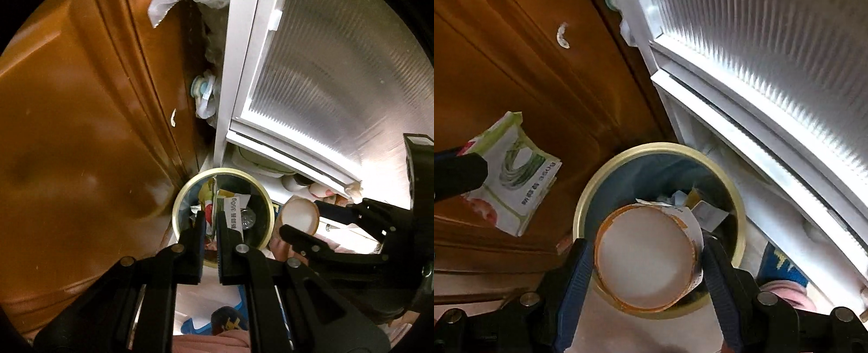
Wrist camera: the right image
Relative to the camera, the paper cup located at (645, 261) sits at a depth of 0.112 meters.
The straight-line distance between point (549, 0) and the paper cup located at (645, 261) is 0.241 meters.
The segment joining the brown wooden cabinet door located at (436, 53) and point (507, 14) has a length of 0.071 meters.
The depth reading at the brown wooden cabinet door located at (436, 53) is 0.152 meters.
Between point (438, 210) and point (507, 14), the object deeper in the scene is point (438, 210).
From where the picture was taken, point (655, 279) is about 0.108 meters away.
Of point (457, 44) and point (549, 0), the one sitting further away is point (549, 0).
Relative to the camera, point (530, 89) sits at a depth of 0.264 meters.
